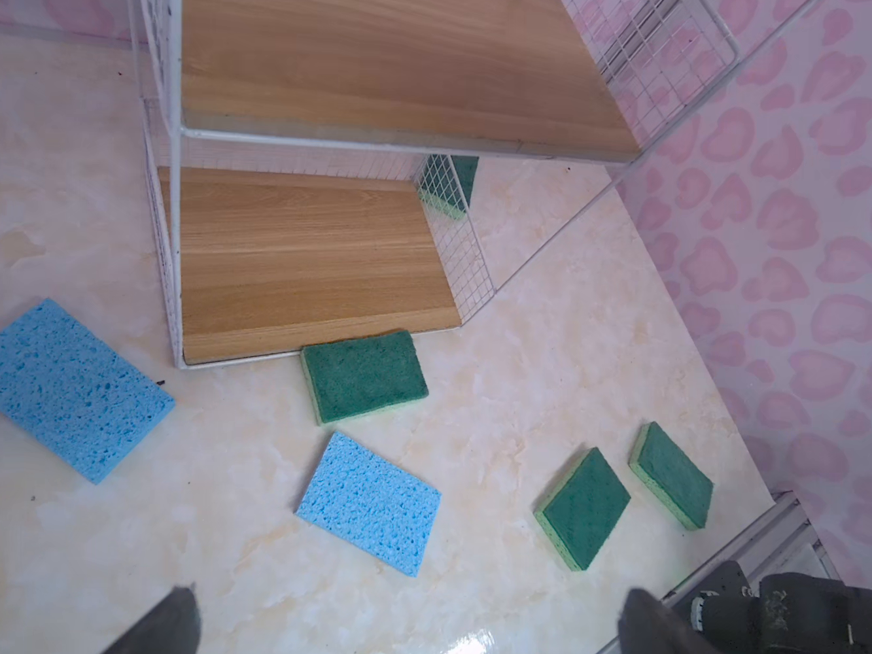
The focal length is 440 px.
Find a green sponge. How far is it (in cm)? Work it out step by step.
Location: (664, 467)
Edges: (637, 439), (707, 515)
Apparent size = sqrt((707 - 637)^2 + (515 - 439)^2) = 103 px
Real size: about 12.7 cm
Distance from the camera = focal length * real size / apparent size = 440 * 12.7 / 103 = 54.3 cm
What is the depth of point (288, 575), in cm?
35.4
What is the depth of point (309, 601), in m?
0.354
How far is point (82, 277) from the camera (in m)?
0.367
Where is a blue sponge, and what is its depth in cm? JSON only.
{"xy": [49, 375], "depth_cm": 32.1}
